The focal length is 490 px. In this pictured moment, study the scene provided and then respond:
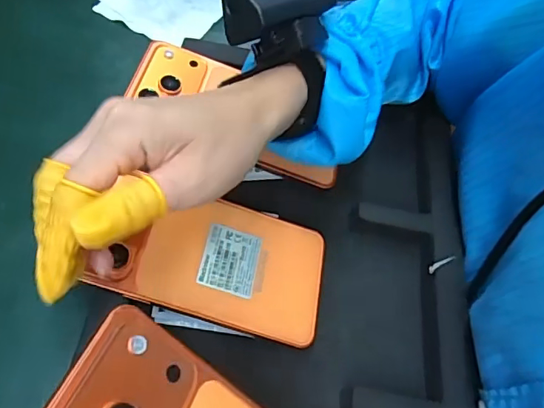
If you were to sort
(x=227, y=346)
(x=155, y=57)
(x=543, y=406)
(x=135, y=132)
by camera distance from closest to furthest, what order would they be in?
(x=135, y=132), (x=543, y=406), (x=227, y=346), (x=155, y=57)

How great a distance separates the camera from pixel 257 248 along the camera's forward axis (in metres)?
0.318

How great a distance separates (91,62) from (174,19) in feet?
0.293

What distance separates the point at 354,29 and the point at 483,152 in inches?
4.33

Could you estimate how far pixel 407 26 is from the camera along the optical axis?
12.80 inches

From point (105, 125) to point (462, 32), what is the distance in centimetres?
23.0

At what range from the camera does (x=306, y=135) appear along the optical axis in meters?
0.297

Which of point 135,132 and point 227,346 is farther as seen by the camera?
point 227,346

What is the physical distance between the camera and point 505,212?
0.980ft

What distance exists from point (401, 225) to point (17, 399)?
0.261m

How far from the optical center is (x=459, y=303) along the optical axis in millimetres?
322

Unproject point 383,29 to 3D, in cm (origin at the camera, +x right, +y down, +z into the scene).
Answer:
(7.4, -11.8, 32.1)

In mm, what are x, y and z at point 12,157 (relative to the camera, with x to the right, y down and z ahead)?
(-190, -34, 340)

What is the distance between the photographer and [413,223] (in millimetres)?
341

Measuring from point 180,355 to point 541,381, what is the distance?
156 millimetres

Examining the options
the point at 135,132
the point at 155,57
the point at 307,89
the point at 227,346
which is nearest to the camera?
the point at 135,132

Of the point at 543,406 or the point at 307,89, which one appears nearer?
the point at 543,406

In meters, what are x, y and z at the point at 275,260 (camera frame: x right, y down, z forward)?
(0.001, 0.034, 0.320)

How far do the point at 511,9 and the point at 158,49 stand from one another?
0.764 ft

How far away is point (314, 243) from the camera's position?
1.093 ft

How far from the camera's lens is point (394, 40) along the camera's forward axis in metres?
0.321

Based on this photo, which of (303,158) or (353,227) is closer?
(303,158)

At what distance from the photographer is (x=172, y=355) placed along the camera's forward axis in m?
0.219
